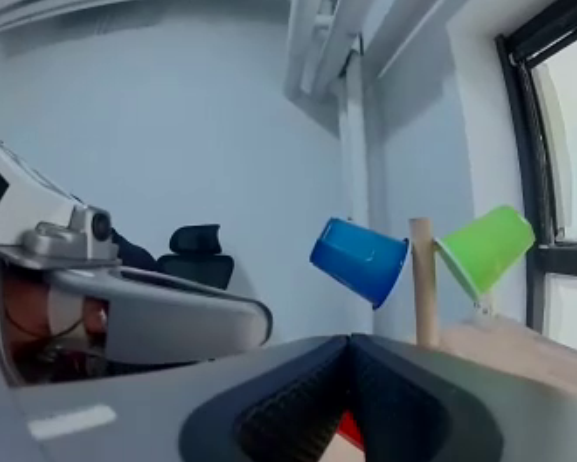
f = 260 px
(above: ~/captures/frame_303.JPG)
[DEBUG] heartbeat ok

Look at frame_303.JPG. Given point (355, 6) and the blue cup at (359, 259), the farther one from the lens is point (355, 6).
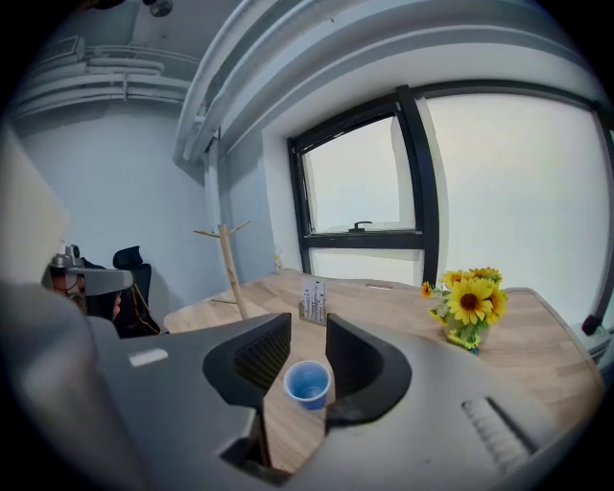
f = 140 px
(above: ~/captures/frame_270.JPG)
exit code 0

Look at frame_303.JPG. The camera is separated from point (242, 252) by 6 ft.
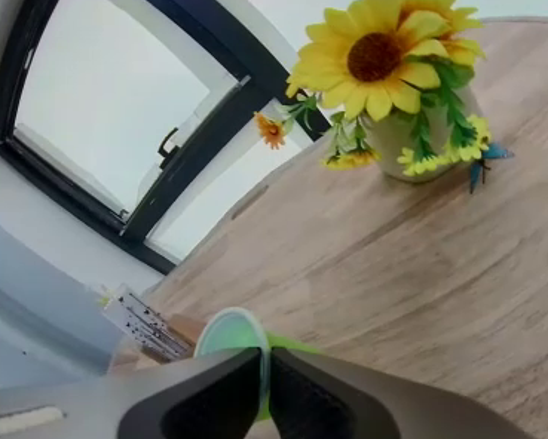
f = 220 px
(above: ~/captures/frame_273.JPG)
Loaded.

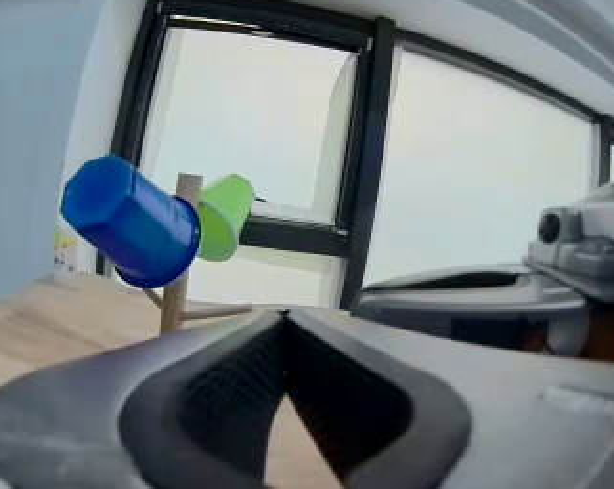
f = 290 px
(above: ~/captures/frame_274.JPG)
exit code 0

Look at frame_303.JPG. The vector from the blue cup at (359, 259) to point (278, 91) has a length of 6 ft.
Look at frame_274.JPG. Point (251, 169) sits 3 ft from the camera.
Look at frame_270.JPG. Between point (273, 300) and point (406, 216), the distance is 3 ft.
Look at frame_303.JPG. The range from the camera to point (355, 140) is 4 ft.
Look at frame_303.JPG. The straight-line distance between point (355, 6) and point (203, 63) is 4 ft.
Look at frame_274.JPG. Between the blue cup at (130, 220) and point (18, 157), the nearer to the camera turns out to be the blue cup at (130, 220).
